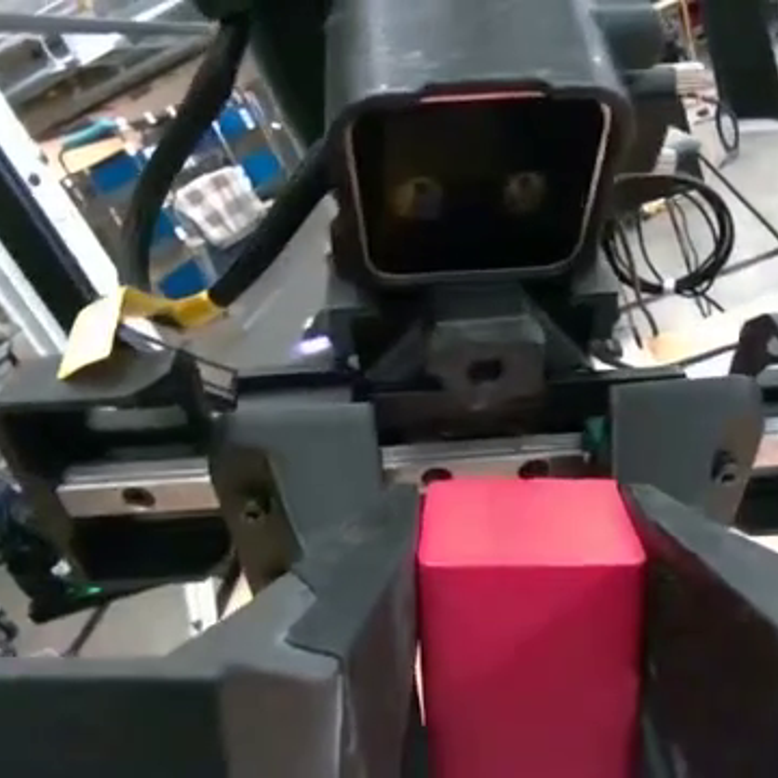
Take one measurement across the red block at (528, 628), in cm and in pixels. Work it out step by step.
Actual size ≈ 2.8 cm
Endpoints: (422, 628), (638, 628)
Apparent size = 638 − 422 = 216 px
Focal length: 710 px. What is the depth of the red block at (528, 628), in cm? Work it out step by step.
Depth = focal length × actual size ÷ apparent size = 710 × 2.8 ÷ 216 = 9.2 cm
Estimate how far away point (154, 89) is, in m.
4.668
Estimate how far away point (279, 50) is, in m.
0.166
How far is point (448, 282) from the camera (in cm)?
14.1
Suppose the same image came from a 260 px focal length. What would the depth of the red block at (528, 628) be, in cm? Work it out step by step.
Depth = focal length × actual size ÷ apparent size = 260 × 2.8 ÷ 216 = 3.4 cm
